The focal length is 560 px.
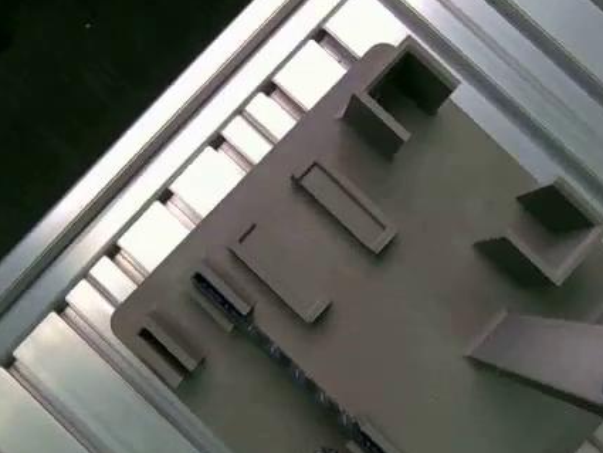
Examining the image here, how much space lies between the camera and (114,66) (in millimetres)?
1125

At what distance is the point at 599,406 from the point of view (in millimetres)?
168

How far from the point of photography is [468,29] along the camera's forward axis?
1.021 ft

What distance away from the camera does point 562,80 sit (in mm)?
310

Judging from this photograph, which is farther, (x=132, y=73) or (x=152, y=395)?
(x=132, y=73)

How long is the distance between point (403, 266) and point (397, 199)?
34mm

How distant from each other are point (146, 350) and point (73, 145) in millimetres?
953

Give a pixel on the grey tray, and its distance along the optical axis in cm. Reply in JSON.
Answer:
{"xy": [456, 271], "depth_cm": 28.9}

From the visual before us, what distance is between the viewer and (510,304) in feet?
0.95

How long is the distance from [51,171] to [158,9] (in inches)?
15.43

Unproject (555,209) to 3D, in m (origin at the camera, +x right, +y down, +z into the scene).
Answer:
(0.119, -0.008, 0.272)

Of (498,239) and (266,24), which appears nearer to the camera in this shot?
(498,239)

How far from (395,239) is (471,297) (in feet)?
0.16

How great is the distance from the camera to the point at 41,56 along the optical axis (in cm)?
112.2

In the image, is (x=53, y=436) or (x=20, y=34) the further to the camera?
(x=20, y=34)

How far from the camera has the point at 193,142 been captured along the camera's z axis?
0.970 feet

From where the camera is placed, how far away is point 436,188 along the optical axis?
0.29 metres

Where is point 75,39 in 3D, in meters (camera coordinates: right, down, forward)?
(-0.458, -0.381, 1.129)
